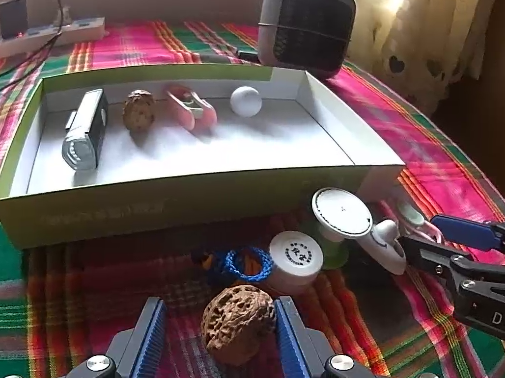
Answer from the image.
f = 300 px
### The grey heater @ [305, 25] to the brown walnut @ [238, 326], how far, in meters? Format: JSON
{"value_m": 0.345}

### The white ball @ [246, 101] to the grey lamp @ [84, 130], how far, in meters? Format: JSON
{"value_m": 0.132}

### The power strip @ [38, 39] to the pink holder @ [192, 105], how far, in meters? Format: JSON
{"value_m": 0.329}

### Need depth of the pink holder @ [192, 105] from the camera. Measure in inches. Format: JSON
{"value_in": 8.7}

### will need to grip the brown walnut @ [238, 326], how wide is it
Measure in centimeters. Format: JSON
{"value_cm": 2.5}

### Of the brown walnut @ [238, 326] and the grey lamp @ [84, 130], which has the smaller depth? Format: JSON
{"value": "brown walnut"}

